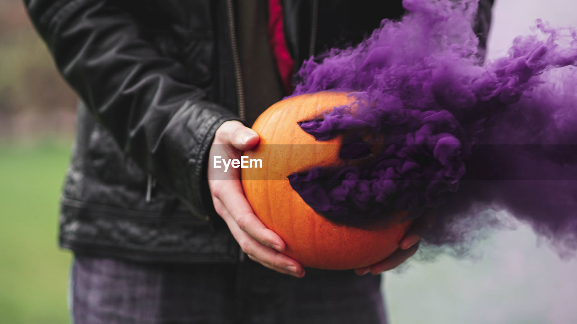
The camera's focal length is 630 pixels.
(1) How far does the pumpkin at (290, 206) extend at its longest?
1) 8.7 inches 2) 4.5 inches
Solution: 1)
